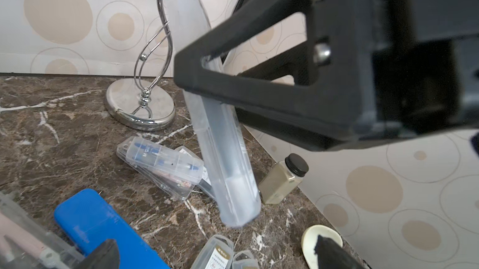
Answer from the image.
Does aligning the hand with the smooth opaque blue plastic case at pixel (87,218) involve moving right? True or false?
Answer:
false
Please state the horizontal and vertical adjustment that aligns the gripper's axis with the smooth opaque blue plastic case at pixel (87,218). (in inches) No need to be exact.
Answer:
left by 6 inches, down by 4 inches
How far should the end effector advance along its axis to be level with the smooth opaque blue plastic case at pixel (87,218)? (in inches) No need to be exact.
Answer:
about 5 inches
